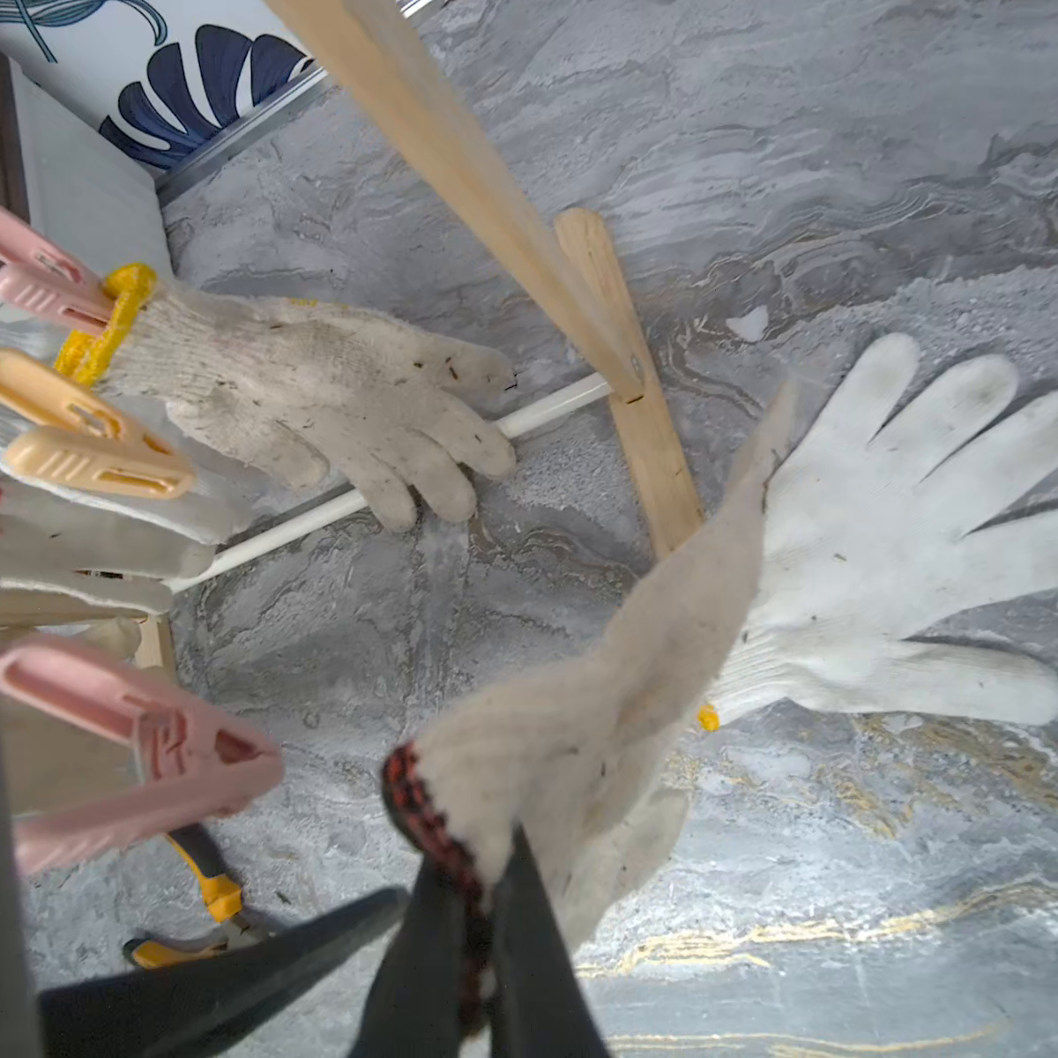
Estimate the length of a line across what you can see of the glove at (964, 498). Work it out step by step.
True size ≈ 16.6 cm
Edge pixels: (902, 709), (1005, 359)
Size in pixels = √((1005 − 902)² + (709 − 359)²) = 365 px
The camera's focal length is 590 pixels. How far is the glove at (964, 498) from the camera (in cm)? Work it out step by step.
Depth = focal length × true size ÷ size in pixels = 590 × 16.6 ÷ 365 = 26.8 cm
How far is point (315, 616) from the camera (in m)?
0.436
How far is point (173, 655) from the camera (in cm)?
48.9
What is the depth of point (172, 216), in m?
0.552
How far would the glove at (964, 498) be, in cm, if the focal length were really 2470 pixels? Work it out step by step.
Depth = focal length × true size ÷ size in pixels = 2470 × 16.6 ÷ 365 = 112.3 cm
